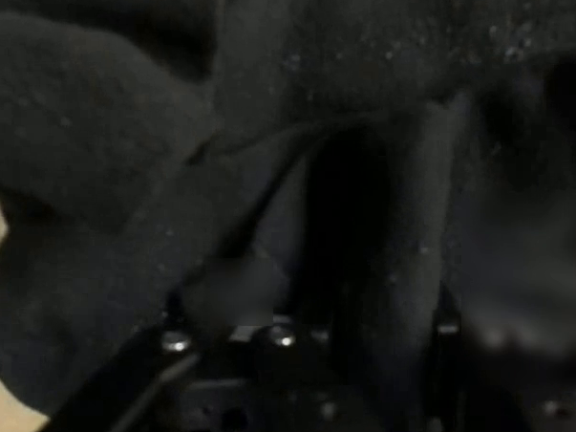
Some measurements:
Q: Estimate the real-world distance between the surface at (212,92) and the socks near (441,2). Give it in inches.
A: 2 inches.
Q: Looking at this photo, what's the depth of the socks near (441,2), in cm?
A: 15 centimetres.
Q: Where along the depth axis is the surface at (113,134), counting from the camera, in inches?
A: 5 inches.
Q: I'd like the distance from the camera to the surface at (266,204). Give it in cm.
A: 15 centimetres.
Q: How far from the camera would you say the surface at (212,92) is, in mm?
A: 143 millimetres.
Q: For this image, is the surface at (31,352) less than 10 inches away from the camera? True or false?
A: True.
